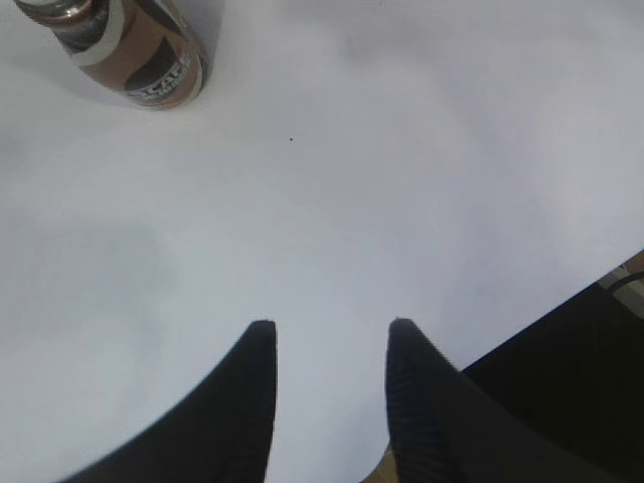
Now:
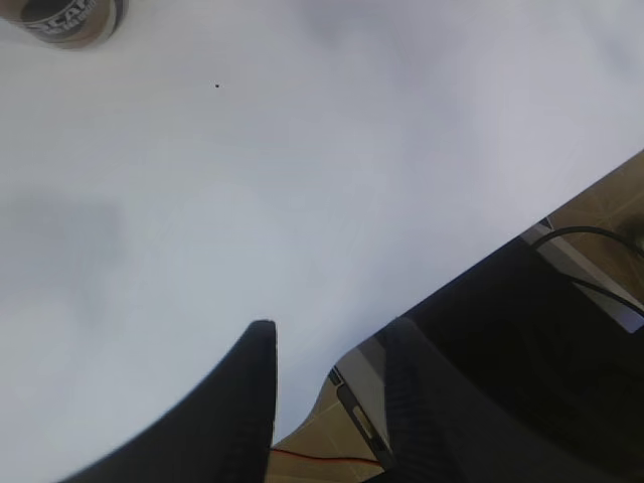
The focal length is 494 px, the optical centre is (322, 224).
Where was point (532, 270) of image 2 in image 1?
[609, 316]
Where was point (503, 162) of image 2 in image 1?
[576, 208]
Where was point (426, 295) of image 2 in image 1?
[498, 343]
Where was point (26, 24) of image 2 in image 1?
[128, 92]
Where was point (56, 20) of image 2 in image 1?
[154, 88]
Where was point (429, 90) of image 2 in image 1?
[496, 137]
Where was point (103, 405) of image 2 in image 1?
hidden
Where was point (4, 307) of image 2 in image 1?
[93, 347]
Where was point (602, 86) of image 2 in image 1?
out of view
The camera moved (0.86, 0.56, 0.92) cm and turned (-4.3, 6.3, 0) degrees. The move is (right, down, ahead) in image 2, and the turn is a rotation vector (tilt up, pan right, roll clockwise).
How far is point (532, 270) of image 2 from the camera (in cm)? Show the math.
Same point in image 1: (609, 316)
Lens distortion: small
Without the rotation = (609, 316) rotated by (4.3, -6.3, 0) degrees = (538, 274)
Shift in x = 538 − 532 = 6 px, too small to triangulate
Depth ≈ 61.4 cm
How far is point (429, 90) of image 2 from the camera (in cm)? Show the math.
Same point in image 1: (496, 137)
Lens distortion: small
Without the rotation = (496, 137) rotated by (4.3, -6.3, 0) degrees = (439, 102)
Shift in y = 102 − 90 = 12 px
Pixels from centre = 102 − 224 = -122 px
Depth = (focal length × move down − pixels from centre × move ahead) / shift = (494 × 0.56 − (-122) × 0.92) / 12 = (276.64 − (-112.24)) / 12 = 388.88 / 12 = 32.4 cm
